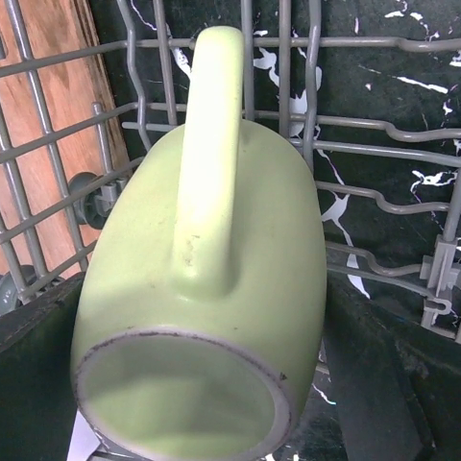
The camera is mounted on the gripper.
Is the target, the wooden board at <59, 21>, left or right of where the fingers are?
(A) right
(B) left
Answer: (B)
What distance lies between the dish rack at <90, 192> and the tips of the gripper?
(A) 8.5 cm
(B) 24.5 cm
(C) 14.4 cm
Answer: (A)
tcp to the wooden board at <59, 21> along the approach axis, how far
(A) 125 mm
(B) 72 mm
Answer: (A)
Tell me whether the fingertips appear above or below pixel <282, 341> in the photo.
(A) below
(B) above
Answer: (B)
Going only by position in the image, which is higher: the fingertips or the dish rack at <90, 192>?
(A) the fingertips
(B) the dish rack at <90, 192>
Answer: (B)
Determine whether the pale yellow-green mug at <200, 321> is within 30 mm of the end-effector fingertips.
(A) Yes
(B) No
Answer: (B)
